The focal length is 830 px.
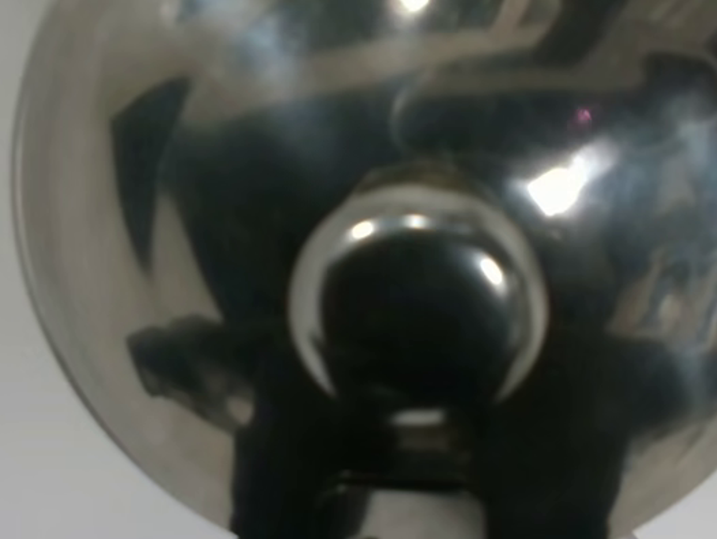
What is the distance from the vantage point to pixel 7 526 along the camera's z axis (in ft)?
1.225

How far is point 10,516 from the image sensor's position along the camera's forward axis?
1.224 feet

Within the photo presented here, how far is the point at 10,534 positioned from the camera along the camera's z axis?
374mm

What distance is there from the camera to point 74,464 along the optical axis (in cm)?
37.0
